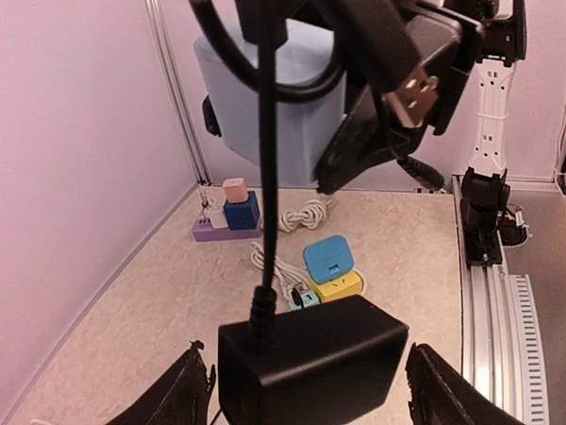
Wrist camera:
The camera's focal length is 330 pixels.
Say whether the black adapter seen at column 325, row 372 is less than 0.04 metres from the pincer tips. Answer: Yes
